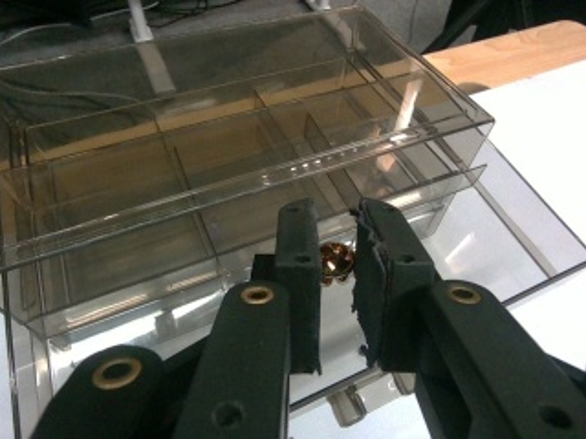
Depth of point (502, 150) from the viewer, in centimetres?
33.8 cm
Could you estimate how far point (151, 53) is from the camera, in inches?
9.0 in
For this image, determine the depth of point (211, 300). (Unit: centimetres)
22.3 cm
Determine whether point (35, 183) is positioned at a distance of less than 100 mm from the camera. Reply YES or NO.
NO
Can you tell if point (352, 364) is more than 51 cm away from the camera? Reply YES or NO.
NO
